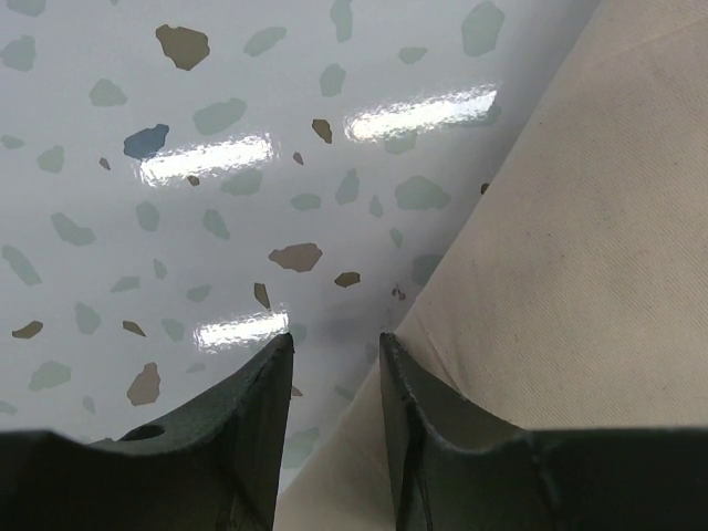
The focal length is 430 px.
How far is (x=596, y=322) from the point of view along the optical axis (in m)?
0.118

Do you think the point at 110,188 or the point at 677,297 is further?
the point at 110,188

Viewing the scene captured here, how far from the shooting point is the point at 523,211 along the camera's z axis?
12.9cm

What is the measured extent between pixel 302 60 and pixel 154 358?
13.6 centimetres

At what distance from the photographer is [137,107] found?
162mm

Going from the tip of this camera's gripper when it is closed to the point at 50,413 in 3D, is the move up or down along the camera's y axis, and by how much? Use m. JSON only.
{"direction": "down", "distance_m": 0.040}

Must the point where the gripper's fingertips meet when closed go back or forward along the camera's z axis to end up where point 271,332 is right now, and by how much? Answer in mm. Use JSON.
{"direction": "forward", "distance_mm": 33}

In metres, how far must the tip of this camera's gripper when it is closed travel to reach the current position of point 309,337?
0.037

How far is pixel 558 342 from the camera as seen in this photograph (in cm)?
12.1

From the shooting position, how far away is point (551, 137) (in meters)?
0.128

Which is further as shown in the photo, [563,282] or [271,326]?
[271,326]

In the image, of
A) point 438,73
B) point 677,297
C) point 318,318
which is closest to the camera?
point 677,297

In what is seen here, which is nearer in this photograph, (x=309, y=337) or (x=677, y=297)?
(x=677, y=297)

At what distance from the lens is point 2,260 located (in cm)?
17.4

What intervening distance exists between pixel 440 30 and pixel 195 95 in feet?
0.309

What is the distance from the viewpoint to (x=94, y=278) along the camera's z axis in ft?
0.578

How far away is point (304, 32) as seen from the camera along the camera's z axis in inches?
6.15

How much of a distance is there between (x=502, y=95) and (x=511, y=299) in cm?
8.2

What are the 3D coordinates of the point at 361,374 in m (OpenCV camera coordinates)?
(0.000, 0.045, 0.186)

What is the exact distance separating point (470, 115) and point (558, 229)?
0.063m

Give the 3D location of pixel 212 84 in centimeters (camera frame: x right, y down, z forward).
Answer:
(-5.5, -6.9, 16.0)

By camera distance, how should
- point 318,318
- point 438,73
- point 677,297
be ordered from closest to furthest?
point 677,297, point 438,73, point 318,318

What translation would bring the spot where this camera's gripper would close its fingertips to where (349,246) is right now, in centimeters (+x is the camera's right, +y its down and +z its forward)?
(0.3, -3.4, 2.5)

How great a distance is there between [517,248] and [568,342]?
0.030m

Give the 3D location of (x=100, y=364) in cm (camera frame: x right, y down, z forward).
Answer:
(-11.3, 4.1, 18.4)

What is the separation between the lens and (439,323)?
0.141 m

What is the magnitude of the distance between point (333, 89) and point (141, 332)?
0.127 meters
